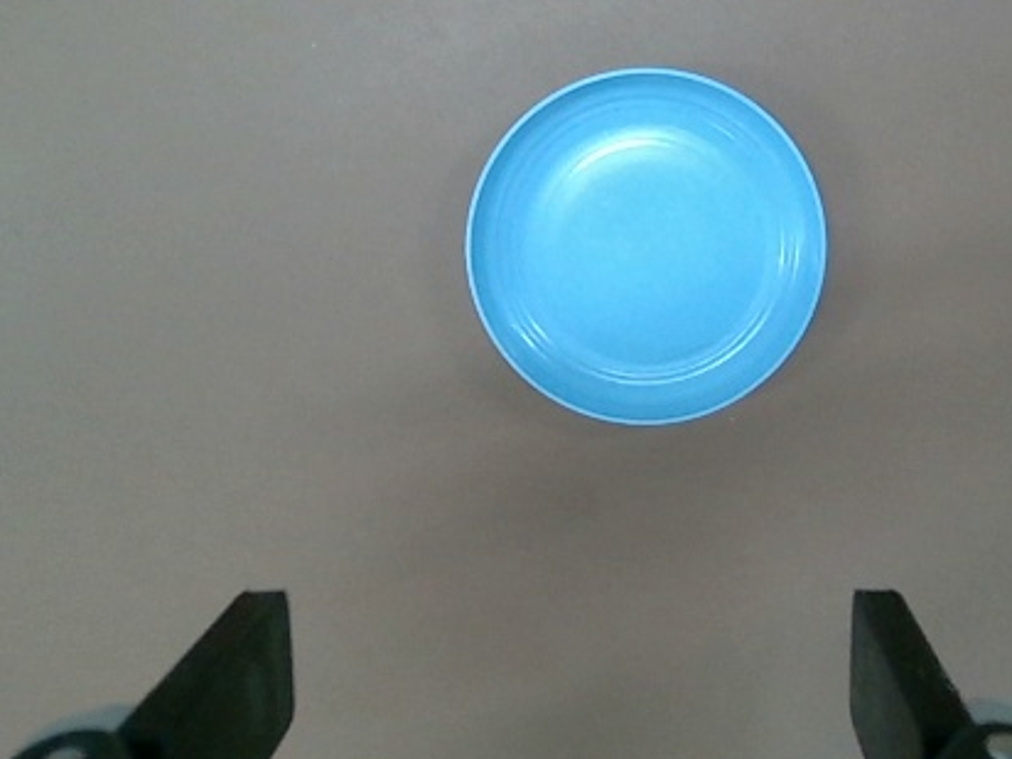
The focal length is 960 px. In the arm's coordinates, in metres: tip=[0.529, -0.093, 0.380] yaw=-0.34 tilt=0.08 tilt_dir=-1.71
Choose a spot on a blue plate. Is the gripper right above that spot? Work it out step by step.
Blue plate: at (649, 246)
Where the gripper would land: (605, 251)
Offset right in the picture ~ 0.025 m
Offset up in the picture ~ 0.001 m
Picture right, in the arm's axes = (cos(yaw), sin(yaw)) = (cos(-0.34), sin(-0.34)) = (0.943, -0.333)
Picture up, in the arm's axes = (-sin(yaw), cos(yaw)) = (0.333, 0.943)
Move = offset right * picture right + offset up * picture up = 0.025 * (0.943, -0.333) + 0.001 * (0.333, 0.943) = (0.024, -0.007) m
Target = tip + move = (0.529, -0.093) + (0.024, -0.007) = (0.553, -0.100) m
Length of the move = sqrt(0.024**2 + (-0.007)**2) = 0.025 m
Lined up (within 0.02 m)? 0.025 >= 0.02, so no
